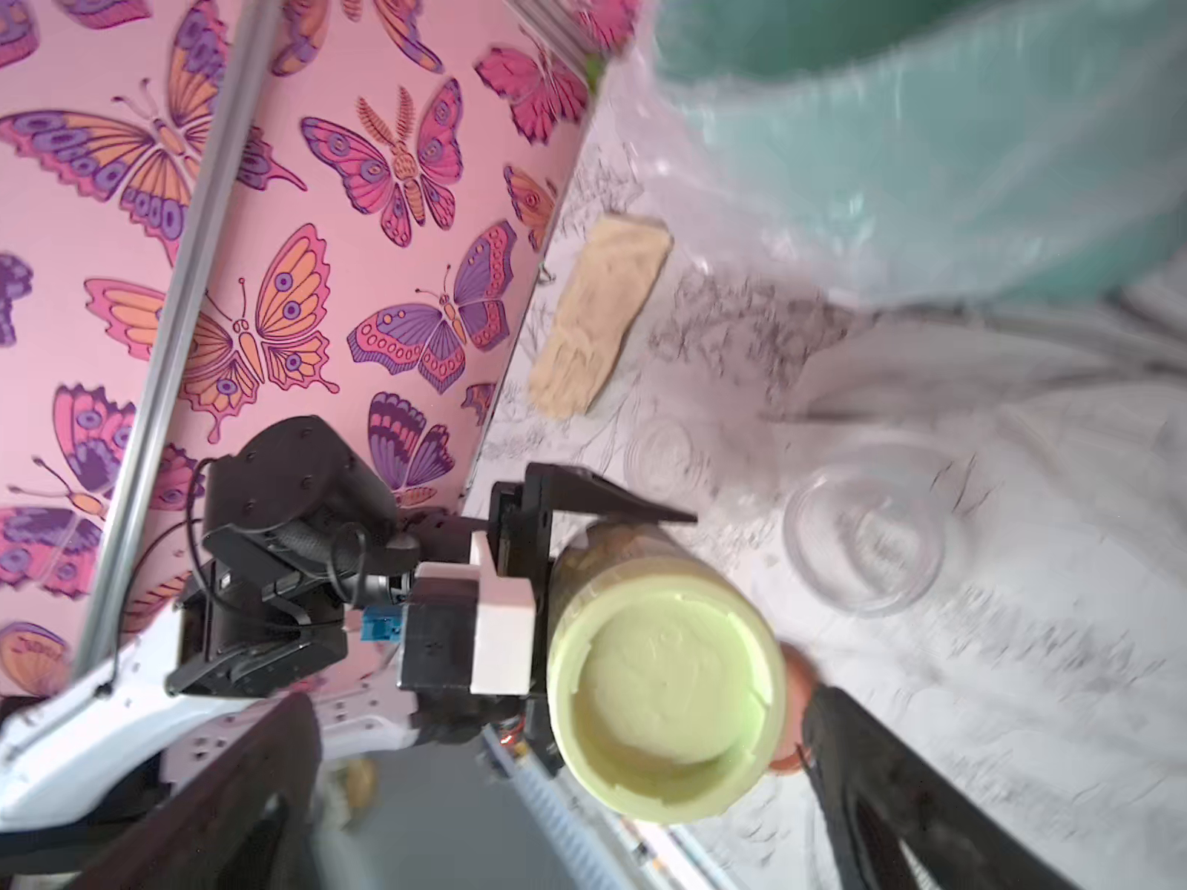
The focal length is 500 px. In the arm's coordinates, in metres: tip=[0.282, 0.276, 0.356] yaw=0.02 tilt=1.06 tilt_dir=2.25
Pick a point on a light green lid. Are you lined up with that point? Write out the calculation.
Light green lid: at (665, 656)
Spot straight below the gripper: (777, 677)
Gap right in the picture ≈ -0.028 m
Gap up in the picture ≈ 0.005 m
Picture right, in the arm's axes = (cos(yaw), sin(yaw)) = (cos(0.02), sin(0.02)) = (1.000, 0.020)
Picture up, in the arm's axes = (-sin(yaw), cos(yaw)) = (-0.020, 1.000)
Move = gap right × picture right + gap up × picture up = -0.028 × (1.000, 0.020) + 0.005 × (-0.020, 1.000) = (-0.028, 0.004) m
Goal = tip + move = (0.282, 0.276) + (-0.028, 0.004) = (0.254, 0.280) m
Distance to move = √((-0.028)² + 0.004²) = 0.028 m
Lined up (within 0.02 m)? 0.028 ≥ 0.02, so no
